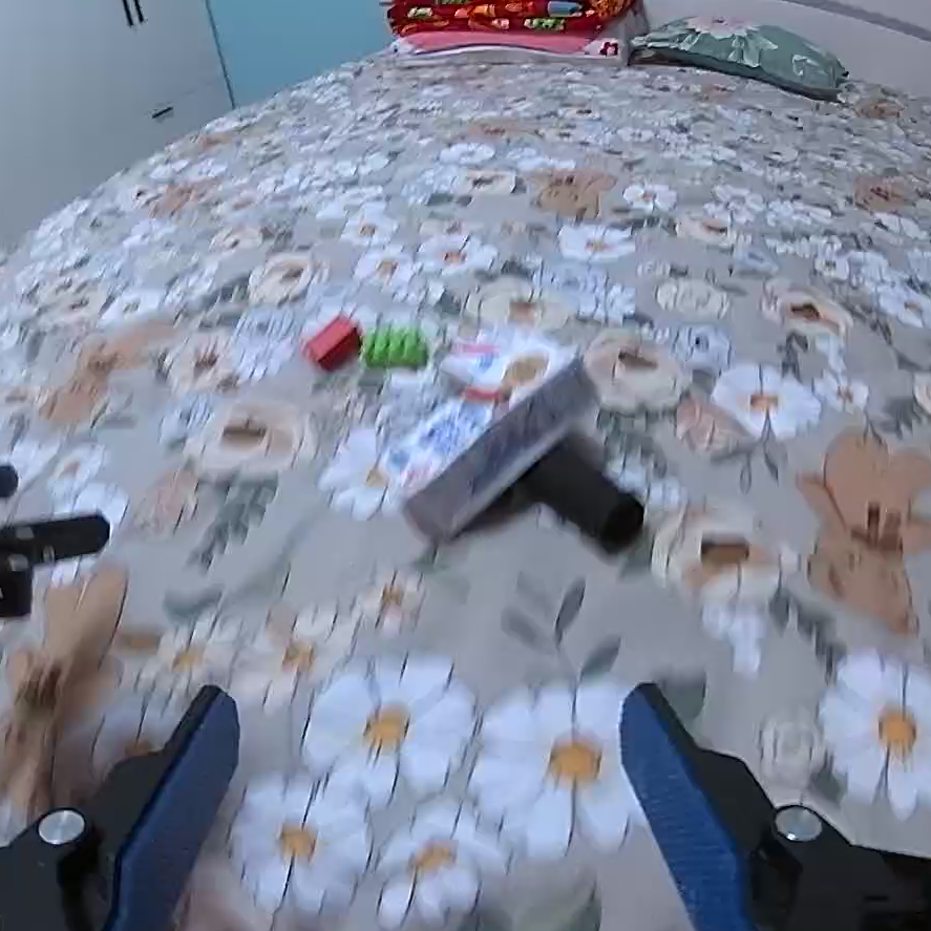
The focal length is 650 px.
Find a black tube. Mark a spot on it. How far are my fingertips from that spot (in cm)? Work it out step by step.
Where the fingertips would meet: pixel (432, 715), depth ≈ 12.9 cm
Black tube: pixel (565, 481), depth ≈ 33.1 cm
Ahead = object depth - fingertip depth = 33.1 - 12.9 = 20.2 cm
Right of the fingertips ≈ 7.1 cm
Down from the fingertips ≈ -6.6 cm
Total distance = √(ahead² + right² + down²) = √(20.2² + 7.1² + (-6.6)²) = 22.4 cm
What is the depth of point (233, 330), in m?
0.520
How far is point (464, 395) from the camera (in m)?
0.357
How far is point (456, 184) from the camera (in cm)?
69.5
